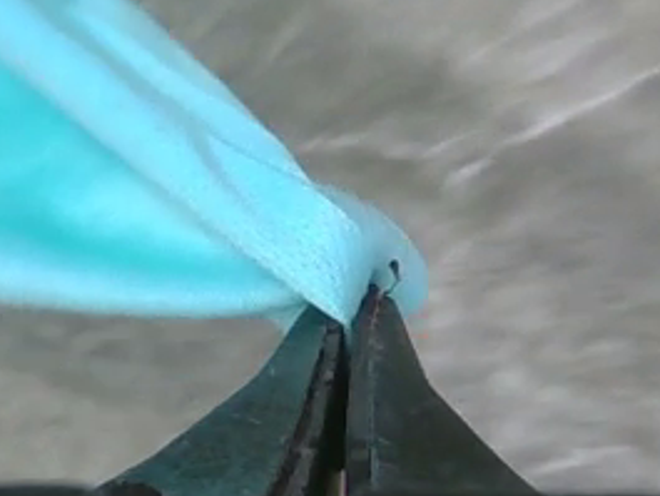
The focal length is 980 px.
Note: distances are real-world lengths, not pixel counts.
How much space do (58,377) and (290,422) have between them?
12.43 inches

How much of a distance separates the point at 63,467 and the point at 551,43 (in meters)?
0.269

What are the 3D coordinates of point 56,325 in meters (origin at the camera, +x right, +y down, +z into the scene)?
(-0.107, 0.030, 0.391)

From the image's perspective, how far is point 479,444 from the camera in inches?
3.52

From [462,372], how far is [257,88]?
0.482ft

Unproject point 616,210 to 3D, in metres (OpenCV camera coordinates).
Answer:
(0.127, -0.017, 0.428)

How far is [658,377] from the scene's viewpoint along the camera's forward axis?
1.414 ft

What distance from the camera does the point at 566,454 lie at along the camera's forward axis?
42.4cm

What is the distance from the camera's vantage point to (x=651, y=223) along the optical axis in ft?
1.413

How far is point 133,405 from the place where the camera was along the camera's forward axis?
15.58 inches

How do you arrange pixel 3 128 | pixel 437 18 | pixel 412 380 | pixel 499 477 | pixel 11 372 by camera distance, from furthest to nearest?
pixel 437 18 → pixel 11 372 → pixel 3 128 → pixel 412 380 → pixel 499 477

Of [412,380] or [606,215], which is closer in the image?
[412,380]

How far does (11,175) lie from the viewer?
20.1 cm

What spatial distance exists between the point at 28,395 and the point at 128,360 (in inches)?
1.56

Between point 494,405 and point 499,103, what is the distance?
0.425 feet

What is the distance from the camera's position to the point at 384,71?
1.352 feet

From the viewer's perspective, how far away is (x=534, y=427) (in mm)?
422

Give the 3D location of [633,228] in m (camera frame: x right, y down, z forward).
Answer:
(0.135, -0.009, 0.429)

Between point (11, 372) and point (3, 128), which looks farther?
point (11, 372)

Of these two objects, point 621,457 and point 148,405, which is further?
point 621,457

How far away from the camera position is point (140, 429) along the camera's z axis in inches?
15.60

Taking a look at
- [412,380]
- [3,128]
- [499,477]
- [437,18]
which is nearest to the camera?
[499,477]
